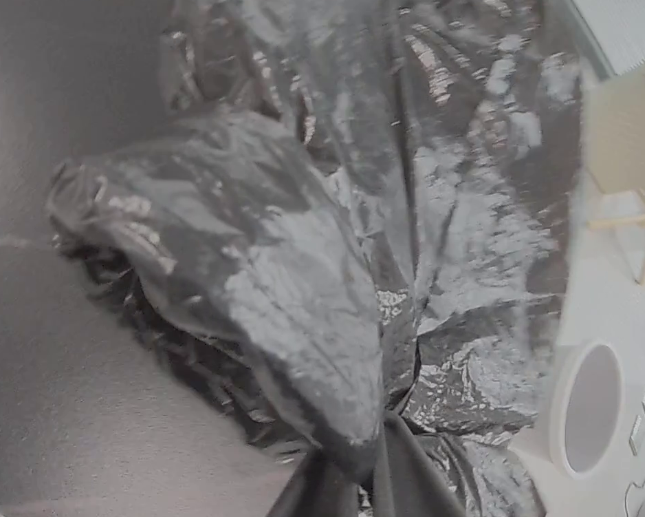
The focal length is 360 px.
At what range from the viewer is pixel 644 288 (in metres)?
1.063

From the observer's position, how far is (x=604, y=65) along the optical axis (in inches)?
40.55

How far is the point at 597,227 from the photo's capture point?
923 millimetres

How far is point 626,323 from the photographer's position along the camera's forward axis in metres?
0.966

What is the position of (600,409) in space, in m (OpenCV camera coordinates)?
(0.500, 0.291, 0.515)

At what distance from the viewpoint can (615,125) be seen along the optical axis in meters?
0.783

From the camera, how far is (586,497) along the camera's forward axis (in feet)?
2.654

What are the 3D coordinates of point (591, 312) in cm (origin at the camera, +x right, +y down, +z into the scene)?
(78.0, 17.5, 86.9)

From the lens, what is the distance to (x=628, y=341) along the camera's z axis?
965 millimetres

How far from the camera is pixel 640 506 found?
3.239 feet

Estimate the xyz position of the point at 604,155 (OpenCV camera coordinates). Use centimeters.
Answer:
(87.4, -30.8, 87.8)

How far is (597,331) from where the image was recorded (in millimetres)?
873
